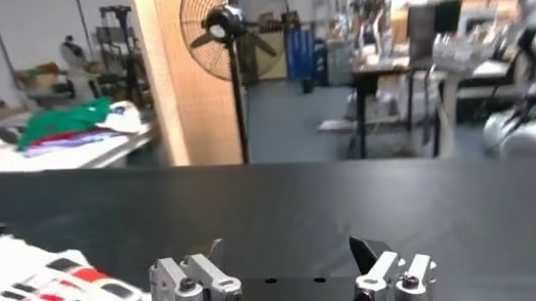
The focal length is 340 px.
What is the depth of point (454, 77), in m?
1.392
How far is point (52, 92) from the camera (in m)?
2.608
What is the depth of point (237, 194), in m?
0.556
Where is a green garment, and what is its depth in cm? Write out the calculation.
Location: (56, 122)
Endpoints: (24, 134), (109, 107)
Span in pixels = sqrt((109 - 24)**2 + (134 - 107)**2) = 89 px
Physical span ~ 26.4 cm
Depth = focal length * physical span / span in pixels = 340 * 26.4 / 89 = 100.9 cm
